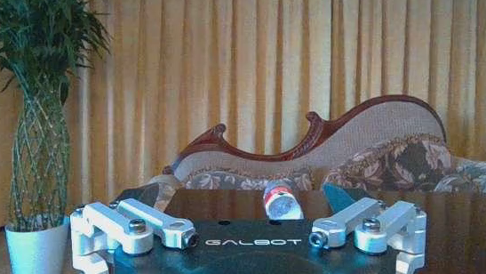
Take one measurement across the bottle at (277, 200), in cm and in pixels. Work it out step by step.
Physical span ≈ 6.6 cm
Opposite edges: (263, 203), (296, 198)
Span in pixels = √((296 - 263)² + (203 - 198)²) = 33 px
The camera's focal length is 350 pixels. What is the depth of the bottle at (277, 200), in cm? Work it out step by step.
Depth = focal length · physical span / span in pixels = 350 · 6.6 / 33 = 70.0 cm
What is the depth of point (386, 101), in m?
2.116
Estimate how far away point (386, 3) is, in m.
2.673
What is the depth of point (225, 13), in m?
2.635
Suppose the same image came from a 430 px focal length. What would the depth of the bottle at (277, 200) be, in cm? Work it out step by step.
Depth = focal length · physical span / span in pixels = 430 · 6.6 / 33 = 86.0 cm
